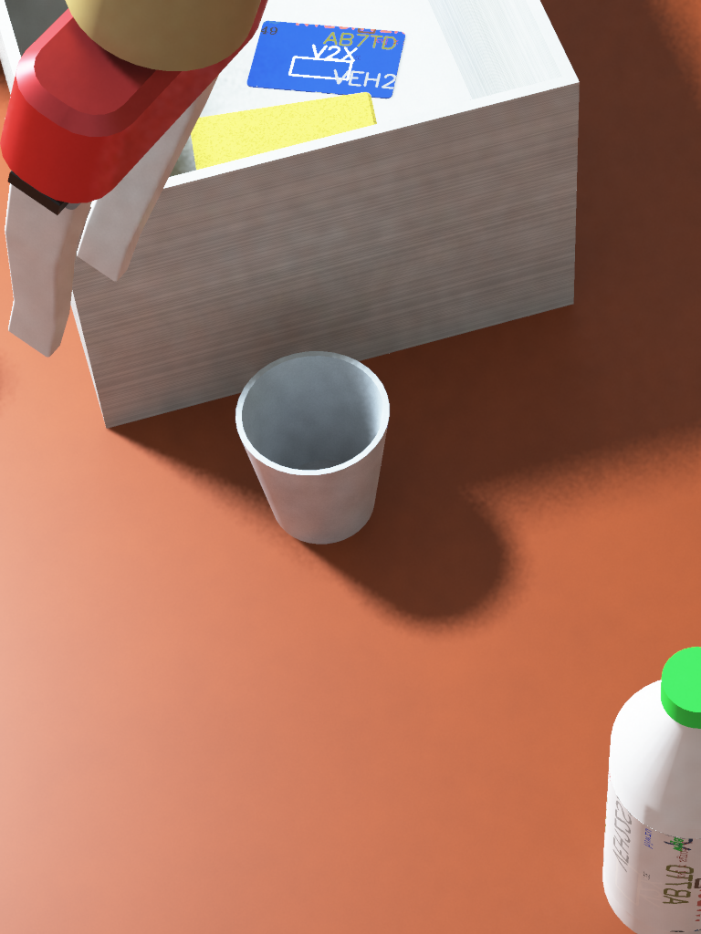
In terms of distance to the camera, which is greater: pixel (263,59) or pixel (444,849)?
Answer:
pixel (263,59)
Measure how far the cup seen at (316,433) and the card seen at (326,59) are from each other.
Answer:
approximately 0.29m
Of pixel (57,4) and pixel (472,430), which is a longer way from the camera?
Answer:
pixel (57,4)
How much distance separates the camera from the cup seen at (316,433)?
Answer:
approximately 1.22m
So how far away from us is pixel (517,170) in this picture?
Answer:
approximately 1.19m
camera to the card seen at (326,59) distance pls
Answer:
approximately 1.40m
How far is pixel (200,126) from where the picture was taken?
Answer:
approximately 1.34m
